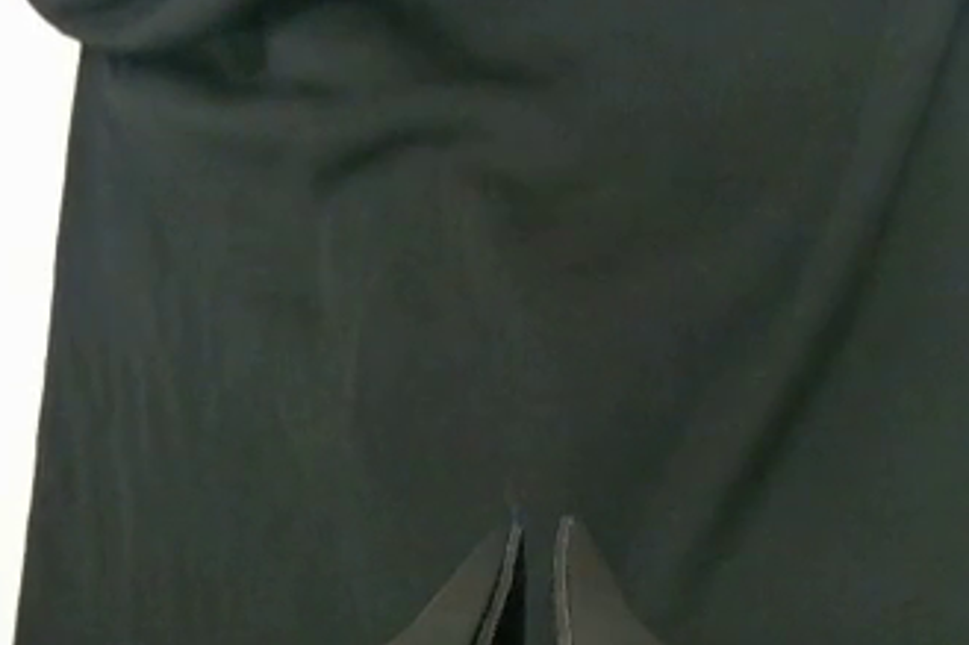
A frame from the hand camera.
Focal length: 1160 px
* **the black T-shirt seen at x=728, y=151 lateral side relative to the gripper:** Right.
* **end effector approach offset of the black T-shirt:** 161 mm.
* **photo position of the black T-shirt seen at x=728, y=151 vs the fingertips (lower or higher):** Higher.
